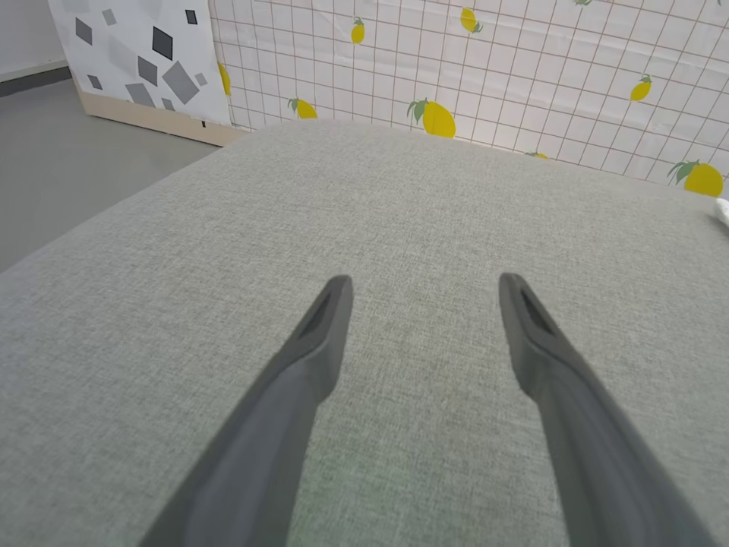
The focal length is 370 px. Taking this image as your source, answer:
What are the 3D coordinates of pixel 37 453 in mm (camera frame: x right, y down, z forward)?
(-110, 61, 135)

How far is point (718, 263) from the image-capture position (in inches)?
7.87

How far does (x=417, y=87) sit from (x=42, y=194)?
902mm

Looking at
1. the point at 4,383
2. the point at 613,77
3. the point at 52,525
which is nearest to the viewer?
the point at 52,525

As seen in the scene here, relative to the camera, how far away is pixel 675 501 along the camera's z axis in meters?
0.048

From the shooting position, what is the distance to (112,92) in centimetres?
111.7

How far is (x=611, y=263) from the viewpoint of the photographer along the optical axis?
19.8 cm

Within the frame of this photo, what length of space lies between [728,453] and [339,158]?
29.0 centimetres

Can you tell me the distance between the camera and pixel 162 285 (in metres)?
0.194

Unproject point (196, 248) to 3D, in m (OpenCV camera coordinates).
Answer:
(-0.091, -0.014, 0.215)

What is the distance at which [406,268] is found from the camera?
0.196 m

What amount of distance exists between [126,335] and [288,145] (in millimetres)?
210

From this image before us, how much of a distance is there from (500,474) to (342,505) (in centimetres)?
5.3

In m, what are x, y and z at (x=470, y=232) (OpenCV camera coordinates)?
(0.065, -0.026, 0.220)

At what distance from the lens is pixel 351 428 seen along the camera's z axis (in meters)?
0.136

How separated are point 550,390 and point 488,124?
0.822 metres

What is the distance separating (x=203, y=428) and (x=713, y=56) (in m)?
0.904

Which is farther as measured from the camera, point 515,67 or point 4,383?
point 515,67

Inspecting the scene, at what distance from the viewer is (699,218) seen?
24.4cm

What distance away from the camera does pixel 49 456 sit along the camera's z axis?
0.135 metres

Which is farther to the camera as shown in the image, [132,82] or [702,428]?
[132,82]

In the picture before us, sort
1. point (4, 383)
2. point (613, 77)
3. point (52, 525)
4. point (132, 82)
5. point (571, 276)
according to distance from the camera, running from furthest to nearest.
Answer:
point (132, 82) → point (613, 77) → point (571, 276) → point (4, 383) → point (52, 525)
